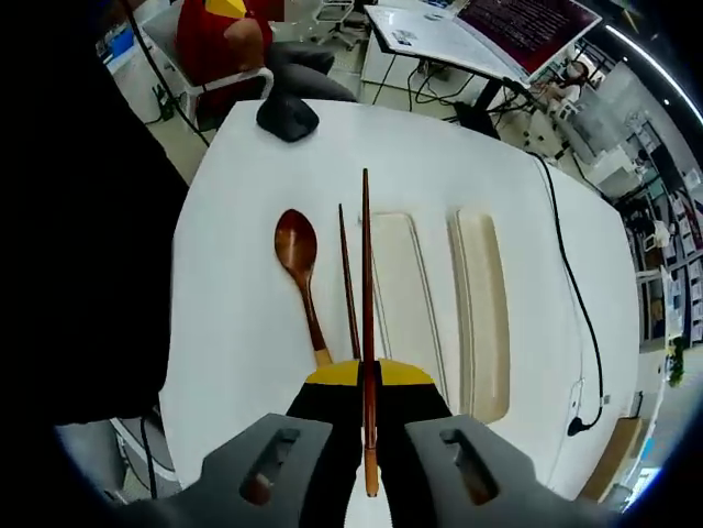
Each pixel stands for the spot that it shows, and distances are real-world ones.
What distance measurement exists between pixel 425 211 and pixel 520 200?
185 mm

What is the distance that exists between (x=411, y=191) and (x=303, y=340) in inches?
7.85

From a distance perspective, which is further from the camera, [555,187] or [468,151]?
[555,187]

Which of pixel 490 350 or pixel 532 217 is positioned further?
pixel 532 217

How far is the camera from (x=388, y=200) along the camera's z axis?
253mm

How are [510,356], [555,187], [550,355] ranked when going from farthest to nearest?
[555,187] → [550,355] → [510,356]

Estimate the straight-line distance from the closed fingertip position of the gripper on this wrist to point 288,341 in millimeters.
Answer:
103

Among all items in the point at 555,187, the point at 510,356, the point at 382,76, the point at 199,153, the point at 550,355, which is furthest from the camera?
the point at 382,76

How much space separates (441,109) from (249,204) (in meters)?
1.827

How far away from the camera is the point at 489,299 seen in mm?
230

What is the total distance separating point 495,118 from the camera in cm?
164.4

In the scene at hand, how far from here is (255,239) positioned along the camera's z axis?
0.215 m

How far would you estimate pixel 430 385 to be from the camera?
0.084 meters

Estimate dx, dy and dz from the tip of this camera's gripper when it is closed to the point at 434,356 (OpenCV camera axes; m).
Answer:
(0.058, 0.042, 0.079)

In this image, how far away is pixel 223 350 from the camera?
0.176m

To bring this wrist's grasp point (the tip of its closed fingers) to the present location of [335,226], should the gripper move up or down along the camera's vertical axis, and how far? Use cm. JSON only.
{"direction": "up", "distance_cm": 8.7}

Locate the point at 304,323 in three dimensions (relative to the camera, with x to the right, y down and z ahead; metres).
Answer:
(-0.053, 0.059, 0.198)

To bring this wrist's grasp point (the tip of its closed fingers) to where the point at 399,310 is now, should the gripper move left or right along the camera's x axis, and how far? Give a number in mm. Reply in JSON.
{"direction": "right", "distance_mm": 23}

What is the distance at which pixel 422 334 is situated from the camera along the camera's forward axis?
0.212 metres

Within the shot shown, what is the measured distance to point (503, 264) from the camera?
10.07 inches

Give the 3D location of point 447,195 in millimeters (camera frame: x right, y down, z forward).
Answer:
(105, -78, 272)

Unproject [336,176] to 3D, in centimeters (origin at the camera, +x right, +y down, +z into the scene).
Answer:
(-3.1, -9.2, 25.3)

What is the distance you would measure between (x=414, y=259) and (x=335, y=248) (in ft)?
0.266

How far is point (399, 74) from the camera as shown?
1.364 m

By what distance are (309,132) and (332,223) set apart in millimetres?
134

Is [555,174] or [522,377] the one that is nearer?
[522,377]

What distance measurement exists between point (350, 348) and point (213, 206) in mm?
211
